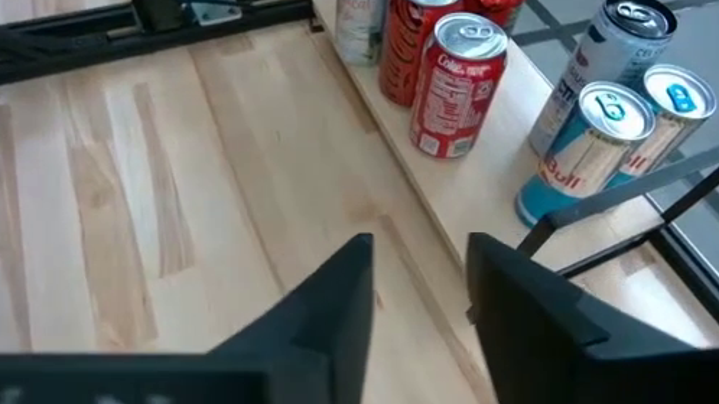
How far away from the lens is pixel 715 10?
205.3 cm

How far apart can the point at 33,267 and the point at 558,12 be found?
214.5cm

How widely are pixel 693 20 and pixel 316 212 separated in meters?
2.36

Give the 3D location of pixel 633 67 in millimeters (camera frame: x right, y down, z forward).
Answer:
(200, -98, 326)

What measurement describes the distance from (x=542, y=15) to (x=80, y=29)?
1912 millimetres

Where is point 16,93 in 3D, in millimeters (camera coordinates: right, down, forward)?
(-363, -116, 508)

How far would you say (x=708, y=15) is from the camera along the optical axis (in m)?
2.04

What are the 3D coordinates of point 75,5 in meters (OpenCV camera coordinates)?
(-0.352, -0.245, 0.586)

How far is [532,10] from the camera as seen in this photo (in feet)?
6.49

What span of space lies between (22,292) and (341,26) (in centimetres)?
36.4

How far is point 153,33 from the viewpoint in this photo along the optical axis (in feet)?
1.77

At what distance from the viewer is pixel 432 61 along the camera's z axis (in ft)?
1.16

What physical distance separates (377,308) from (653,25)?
0.30m

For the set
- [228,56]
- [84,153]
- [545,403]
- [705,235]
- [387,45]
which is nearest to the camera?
[545,403]

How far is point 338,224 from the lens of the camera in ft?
1.47

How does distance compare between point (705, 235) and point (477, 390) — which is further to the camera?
point (705, 235)

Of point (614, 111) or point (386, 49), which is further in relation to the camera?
point (386, 49)

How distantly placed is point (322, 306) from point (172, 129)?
47.3 centimetres

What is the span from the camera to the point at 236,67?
0.55m

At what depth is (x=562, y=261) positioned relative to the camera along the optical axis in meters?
0.39

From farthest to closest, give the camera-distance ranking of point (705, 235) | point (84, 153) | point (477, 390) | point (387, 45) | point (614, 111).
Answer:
point (705, 235) → point (84, 153) → point (387, 45) → point (477, 390) → point (614, 111)

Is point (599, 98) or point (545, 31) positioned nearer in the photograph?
point (599, 98)

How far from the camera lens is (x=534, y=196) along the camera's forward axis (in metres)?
0.38
